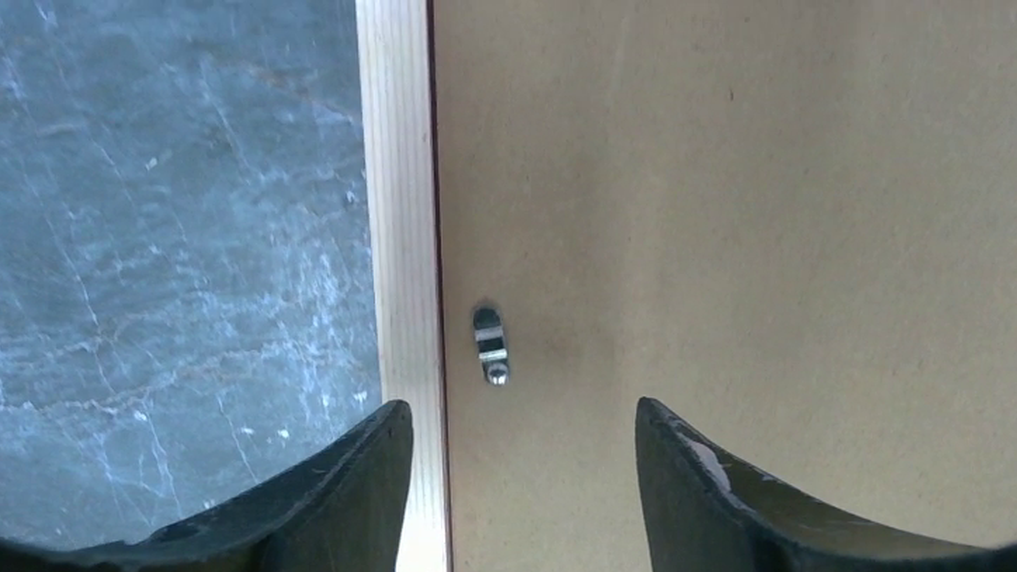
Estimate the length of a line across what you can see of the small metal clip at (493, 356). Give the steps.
Actual size ≈ 2.4 cm
Edges: (483, 306), (499, 386)
Size in pixels = √((499 − 483)² + (386 − 306)²) = 82 px
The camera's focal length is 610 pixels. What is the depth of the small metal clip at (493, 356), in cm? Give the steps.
Distance from the camera = focal length × actual size ÷ size in pixels = 610 × 2.4 ÷ 82 = 17.9 cm
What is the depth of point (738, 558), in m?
0.07
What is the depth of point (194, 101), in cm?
15.2
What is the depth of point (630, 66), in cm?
15.5
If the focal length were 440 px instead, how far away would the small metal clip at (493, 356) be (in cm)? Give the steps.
Distance from the camera = focal length × actual size ÷ size in pixels = 440 × 2.4 ÷ 82 = 12.9 cm
